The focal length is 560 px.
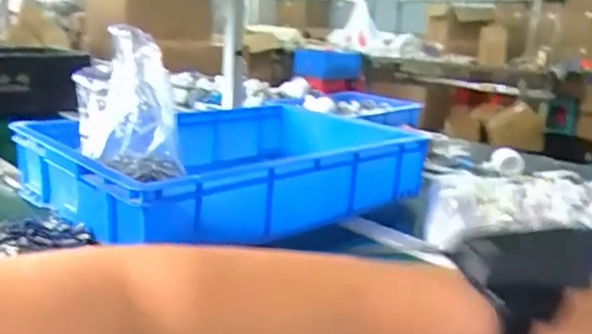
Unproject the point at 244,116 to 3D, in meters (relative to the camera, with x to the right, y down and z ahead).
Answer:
(-0.112, -0.110, 1.221)

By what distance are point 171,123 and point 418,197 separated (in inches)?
17.88

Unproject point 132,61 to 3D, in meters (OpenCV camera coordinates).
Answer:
(-0.257, -0.165, 0.873)

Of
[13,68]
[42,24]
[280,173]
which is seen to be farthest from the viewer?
[42,24]

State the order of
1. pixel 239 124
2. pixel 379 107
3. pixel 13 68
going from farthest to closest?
pixel 13 68
pixel 379 107
pixel 239 124

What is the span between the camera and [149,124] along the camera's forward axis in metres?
0.937

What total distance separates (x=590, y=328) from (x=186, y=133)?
1055mm

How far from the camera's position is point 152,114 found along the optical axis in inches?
36.53

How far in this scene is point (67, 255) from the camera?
232 millimetres

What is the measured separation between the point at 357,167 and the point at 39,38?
200.0 cm

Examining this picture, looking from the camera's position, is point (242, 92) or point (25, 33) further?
point (25, 33)

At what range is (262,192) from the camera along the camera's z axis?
2.409 feet

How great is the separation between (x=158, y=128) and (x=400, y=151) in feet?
1.356

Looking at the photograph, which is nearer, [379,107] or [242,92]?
[379,107]

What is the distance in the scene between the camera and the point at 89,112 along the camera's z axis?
0.964 meters

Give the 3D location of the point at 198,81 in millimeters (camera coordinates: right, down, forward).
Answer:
(-361, -316, 2059)

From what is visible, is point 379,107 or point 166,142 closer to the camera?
point 166,142

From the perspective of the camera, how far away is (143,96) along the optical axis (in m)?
0.911

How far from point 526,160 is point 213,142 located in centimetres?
70.7

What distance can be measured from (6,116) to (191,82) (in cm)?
86.2

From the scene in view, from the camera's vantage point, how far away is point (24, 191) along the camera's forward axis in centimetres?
91.0

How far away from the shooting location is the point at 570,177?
3.831ft

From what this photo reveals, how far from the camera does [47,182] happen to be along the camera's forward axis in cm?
85.7
